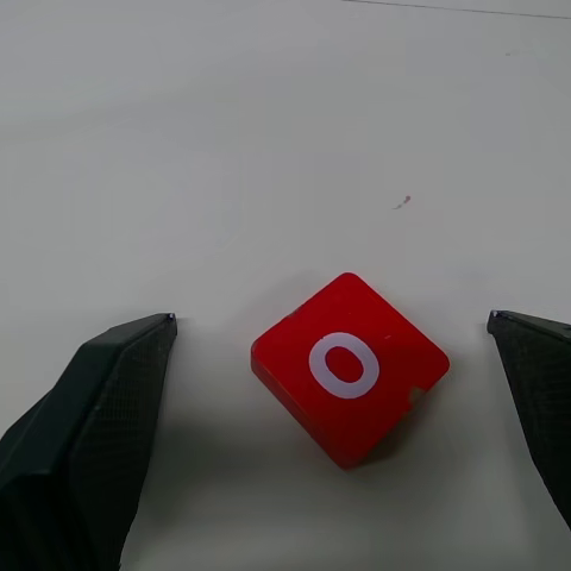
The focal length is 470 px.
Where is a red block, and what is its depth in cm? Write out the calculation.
Location: (343, 362)
Endpoints: (293, 311), (400, 418)
Apparent size = sqrt((400 - 293)**2 + (418 - 311)**2) = 151 px
Actual size ~ 3.0 cm
Depth = focal length * actual size / apparent size = 470 * 3.0 / 151 = 9.3 cm
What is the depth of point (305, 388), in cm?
9.3
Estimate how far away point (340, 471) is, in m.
0.099
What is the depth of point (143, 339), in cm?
8.2
